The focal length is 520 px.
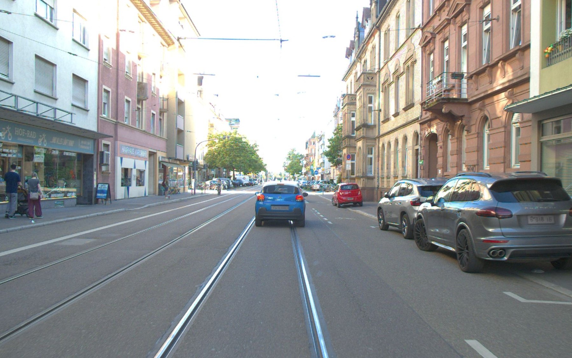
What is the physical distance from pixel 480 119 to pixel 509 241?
11.4 meters

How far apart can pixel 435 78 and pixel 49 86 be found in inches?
688

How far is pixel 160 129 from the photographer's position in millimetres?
47568

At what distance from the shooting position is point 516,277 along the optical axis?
8.67 metres

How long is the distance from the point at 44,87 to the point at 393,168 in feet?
66.8

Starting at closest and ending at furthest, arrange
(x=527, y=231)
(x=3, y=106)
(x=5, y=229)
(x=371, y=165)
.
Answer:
(x=527, y=231), (x=5, y=229), (x=3, y=106), (x=371, y=165)

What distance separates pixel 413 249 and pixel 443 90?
30.0ft

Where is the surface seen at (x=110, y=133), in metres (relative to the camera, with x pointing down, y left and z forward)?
(-2.77, 11.13, 33.00)

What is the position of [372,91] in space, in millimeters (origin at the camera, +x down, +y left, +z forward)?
(-6275, -6483, 38657)

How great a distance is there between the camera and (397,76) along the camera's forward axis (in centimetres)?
3240

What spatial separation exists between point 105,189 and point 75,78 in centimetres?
630

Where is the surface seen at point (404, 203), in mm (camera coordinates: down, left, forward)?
(657, -3348, 14497)

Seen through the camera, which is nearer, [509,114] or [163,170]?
[509,114]

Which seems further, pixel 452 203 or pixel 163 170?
pixel 163 170

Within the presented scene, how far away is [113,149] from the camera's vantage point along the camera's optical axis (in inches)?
1324

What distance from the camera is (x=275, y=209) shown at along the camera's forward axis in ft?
54.5

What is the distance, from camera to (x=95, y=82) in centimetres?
2990

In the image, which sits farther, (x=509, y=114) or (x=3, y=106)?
(x=3, y=106)

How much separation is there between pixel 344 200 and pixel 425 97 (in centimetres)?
912

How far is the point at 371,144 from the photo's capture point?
127 ft

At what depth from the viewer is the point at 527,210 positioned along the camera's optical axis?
27.1 ft

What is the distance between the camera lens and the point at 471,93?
63.0 ft

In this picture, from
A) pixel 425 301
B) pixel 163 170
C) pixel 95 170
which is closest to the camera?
pixel 425 301
